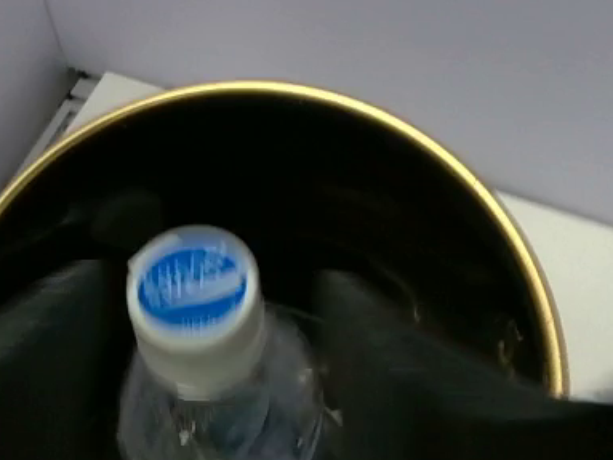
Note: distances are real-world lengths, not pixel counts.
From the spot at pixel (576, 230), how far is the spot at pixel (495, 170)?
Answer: About 81 millimeters.
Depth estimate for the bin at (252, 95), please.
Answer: About 265 millimeters.
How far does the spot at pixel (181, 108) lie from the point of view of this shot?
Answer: About 266 millimeters.
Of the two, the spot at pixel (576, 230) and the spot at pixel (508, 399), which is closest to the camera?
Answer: The spot at pixel (508, 399).
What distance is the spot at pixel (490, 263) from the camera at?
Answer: About 251 millimeters.
